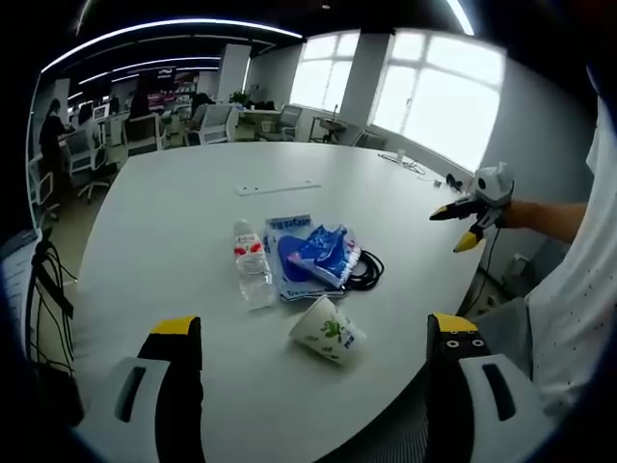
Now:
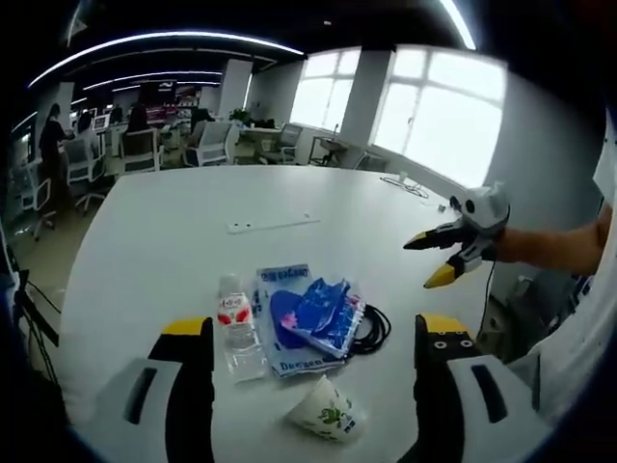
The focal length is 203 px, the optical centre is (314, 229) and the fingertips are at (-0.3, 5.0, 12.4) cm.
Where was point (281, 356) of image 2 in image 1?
[287, 286]
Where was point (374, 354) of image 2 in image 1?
[370, 291]
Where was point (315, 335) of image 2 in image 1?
[317, 264]
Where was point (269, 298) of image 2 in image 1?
[277, 242]
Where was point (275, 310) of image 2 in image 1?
[282, 250]
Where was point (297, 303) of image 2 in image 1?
[301, 246]
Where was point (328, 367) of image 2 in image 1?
[329, 295]
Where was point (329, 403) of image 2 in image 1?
[329, 317]
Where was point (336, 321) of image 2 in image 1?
[336, 257]
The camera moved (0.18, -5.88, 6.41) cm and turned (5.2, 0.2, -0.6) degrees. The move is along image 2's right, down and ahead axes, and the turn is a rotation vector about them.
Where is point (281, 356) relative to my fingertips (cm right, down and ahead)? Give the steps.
Match in image 1: (287, 286)
Lens distortion: too large to triangulate
Estimated depth ≈ 24.1 cm
Right of the camera ≈ -4.7 cm
Down from the camera ≈ 17.7 cm
Offset = (right, down, depth) - fingertips = (-4.7, 17.7, 24.1) - (-0.3, 5.0, 12.4) = (-4.4, 12.7, 11.7) cm
Is that point where the fingertips would close? no
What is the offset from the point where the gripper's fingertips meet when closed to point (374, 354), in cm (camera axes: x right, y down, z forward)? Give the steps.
Match in image 1: (370, 291)
Lens distortion: too large to triangulate
Estimated depth ≈ 27.9 cm
Right of the camera ≈ 9.9 cm
Down from the camera ≈ 20.6 cm
Offset = (right, down, depth) - fingertips = (9.9, 20.6, 27.9) - (-0.3, 5.0, 12.4) = (10.2, 15.6, 15.5) cm
Is that point where the fingertips would close? no
